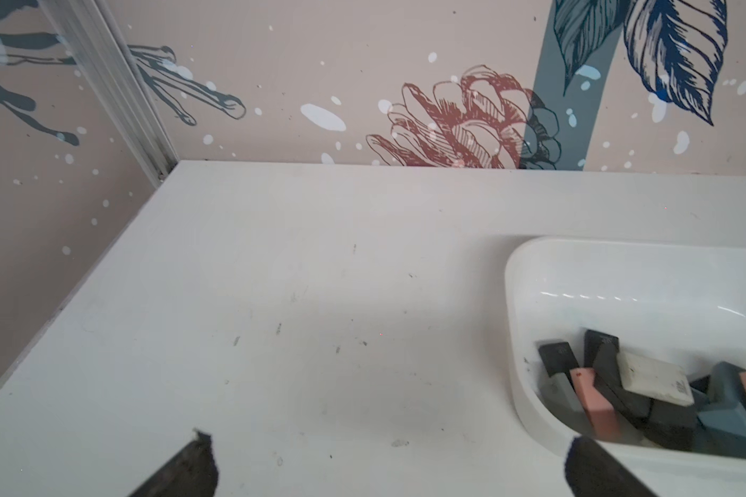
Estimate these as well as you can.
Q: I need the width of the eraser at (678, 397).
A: 28 mm
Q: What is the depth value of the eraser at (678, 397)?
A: 244 mm
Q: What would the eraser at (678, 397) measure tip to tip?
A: 49 mm
